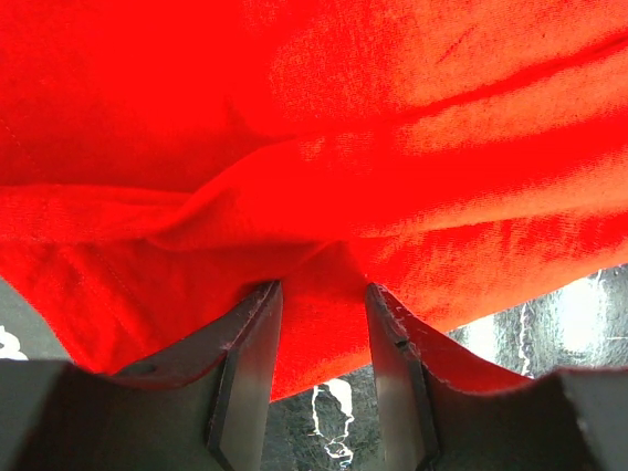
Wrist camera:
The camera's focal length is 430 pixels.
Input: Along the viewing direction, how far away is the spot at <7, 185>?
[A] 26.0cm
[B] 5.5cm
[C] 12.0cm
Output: C
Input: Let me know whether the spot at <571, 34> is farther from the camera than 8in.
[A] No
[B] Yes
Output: A
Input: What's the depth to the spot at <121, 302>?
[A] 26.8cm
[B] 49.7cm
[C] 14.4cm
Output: C
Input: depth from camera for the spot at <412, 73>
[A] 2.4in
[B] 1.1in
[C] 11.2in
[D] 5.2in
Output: D
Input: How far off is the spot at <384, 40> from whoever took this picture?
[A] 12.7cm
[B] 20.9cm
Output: A
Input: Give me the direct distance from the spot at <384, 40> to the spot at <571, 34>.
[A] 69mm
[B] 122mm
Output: A
